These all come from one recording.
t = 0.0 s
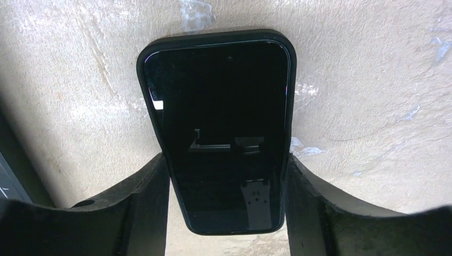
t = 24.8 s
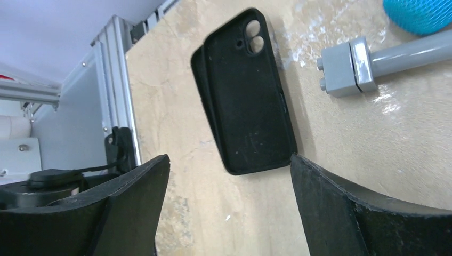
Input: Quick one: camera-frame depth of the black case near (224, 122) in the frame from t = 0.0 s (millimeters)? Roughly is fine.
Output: Looks like 127 mm.
